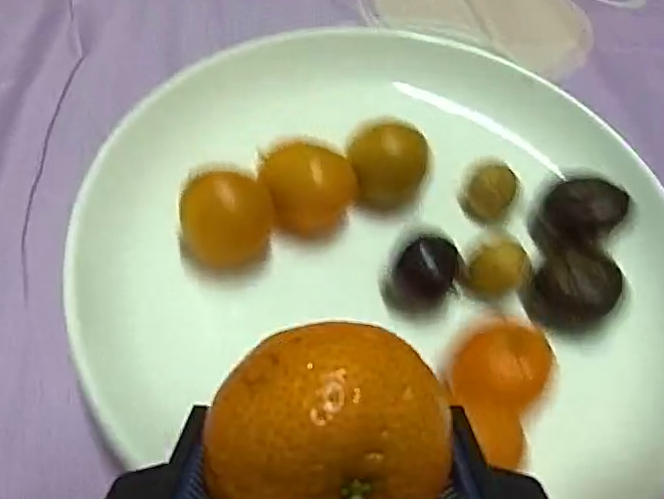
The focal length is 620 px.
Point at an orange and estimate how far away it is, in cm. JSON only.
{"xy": [333, 440], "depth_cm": 9.0}
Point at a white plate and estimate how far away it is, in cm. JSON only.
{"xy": [145, 188], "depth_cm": 24.1}
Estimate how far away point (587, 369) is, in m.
0.232
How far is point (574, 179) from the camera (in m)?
0.253
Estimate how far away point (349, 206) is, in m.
0.245
